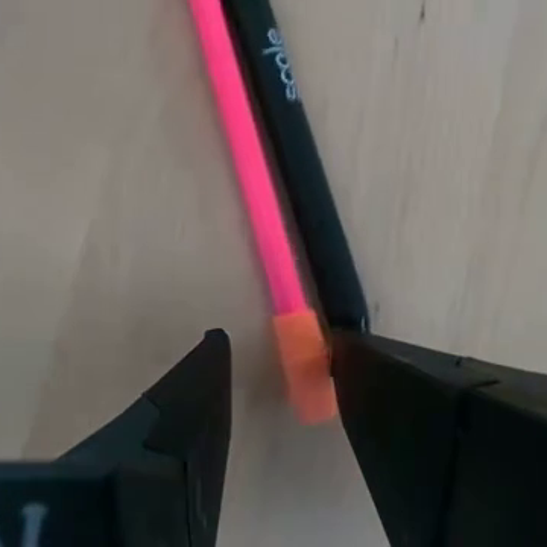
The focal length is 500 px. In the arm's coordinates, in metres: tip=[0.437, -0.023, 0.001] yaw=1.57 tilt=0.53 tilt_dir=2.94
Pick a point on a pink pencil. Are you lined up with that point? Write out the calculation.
Pink pencil: at (303, 351)
Going straight down, the gripper lands at: (286, 356)
Offset right in the image: about 0.004 m
Offset up in the image: about 0.001 m
Image right, in the arm's axes = (cos(yaw), sin(yaw)) = (cos(1.57), sin(1.57)) = (0.001, 1.000)
Image up, in the arm's axes = (-sin(yaw), cos(yaw)) = (-1.000, 0.001)
Move = offset right * image right + offset up * image up = 0.004 * (0.001, 1.000) + 0.001 * (-1.000, 0.001) = (-0.001, 0.004) m
Goal = tip + move = (0.437, -0.023) + (-0.001, 0.004) = (0.436, -0.019) m
Length of the move = sqrt((-0.001)^2 + 0.004^2) = 0.004 m
Lined up (within 0.02 m)? 0.004 < 0.02, so yes
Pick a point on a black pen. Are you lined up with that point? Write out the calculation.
Black pen: at (263, 32)
Going straight down, the gripper lands at: (286, 356)
Offset right in the image: about -0.006 m
Offset up in the image: about 0.079 m
Image right, in the arm's axes = (cos(yaw), sin(yaw)) = (cos(1.57), sin(1.57)) = (0.001, 1.000)
Image up, in the arm's axes = (-sin(yaw), cos(yaw)) = (-1.000, 0.001)
Move = offset right * image right + offset up * image up = -0.006 * (0.001, 1.000) + 0.079 * (-1.000, 0.001) = (-0.079, -0.006) m
Goal = tip + move = (0.437, -0.023) + (-0.079, -0.006) = (0.358, -0.029) m
Length of the move = sqrt((-0.079)^2 + (-0.006)^2) = 0.079 m
Lined up (within 0.02 m)? 0.079 >= 0.02, so no
